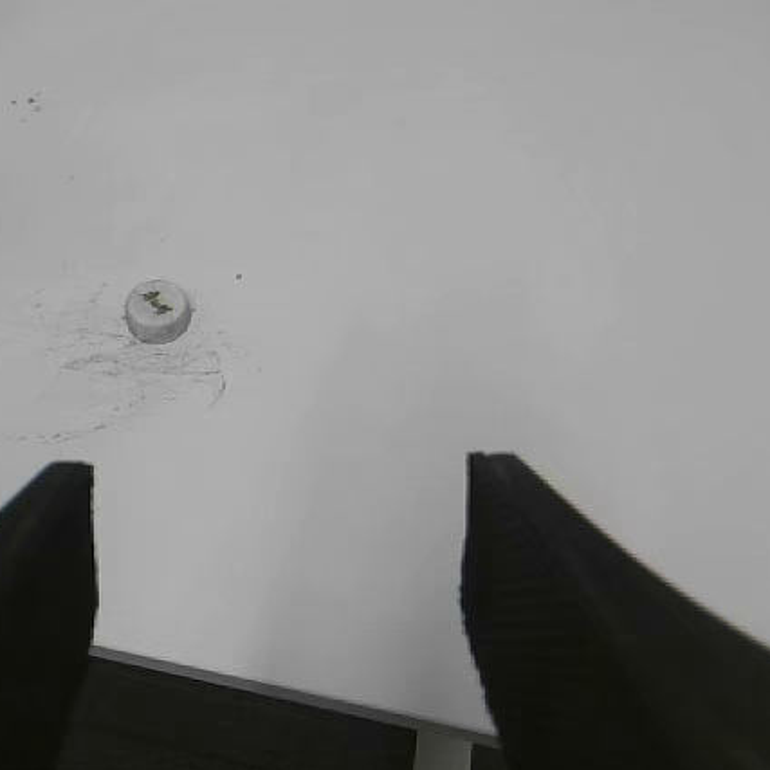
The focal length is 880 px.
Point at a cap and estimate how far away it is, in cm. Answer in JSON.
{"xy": [157, 309], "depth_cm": 41.6}
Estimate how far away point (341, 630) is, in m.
0.346
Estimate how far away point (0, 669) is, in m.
0.083
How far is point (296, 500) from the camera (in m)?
0.376
